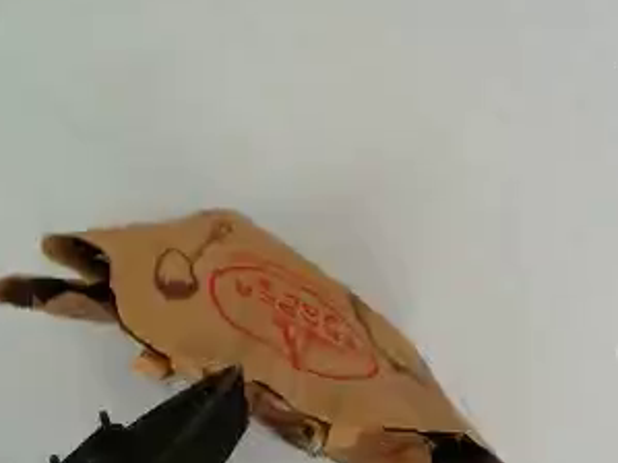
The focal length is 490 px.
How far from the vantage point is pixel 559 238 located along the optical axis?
717 millimetres

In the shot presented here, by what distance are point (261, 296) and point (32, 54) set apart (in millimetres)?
478

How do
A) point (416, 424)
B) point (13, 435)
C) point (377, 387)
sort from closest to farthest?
point (416, 424)
point (377, 387)
point (13, 435)

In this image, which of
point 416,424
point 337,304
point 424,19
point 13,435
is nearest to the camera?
point 416,424

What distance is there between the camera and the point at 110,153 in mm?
724

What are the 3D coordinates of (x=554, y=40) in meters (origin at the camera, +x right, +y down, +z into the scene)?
(0.398, -0.317, 0.769)

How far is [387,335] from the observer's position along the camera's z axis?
24.28 inches

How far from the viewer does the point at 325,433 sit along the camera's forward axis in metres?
0.351

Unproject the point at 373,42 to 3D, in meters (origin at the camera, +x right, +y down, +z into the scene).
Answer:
(0.098, -0.277, 0.758)

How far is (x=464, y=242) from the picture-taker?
0.714 meters

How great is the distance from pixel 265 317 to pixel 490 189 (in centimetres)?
44.1

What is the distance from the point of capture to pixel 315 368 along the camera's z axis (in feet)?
1.362

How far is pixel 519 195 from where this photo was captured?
2.385 feet

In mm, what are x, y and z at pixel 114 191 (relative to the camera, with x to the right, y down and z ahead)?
(-237, -47, 716)

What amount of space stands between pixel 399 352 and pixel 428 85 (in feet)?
1.341

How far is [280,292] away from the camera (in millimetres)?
514

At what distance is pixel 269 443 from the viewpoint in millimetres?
671

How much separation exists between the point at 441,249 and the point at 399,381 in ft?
0.970

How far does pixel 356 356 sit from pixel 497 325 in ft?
1.026

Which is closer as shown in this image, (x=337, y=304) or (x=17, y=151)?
(x=337, y=304)

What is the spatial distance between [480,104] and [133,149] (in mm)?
490

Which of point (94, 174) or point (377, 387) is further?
point (94, 174)
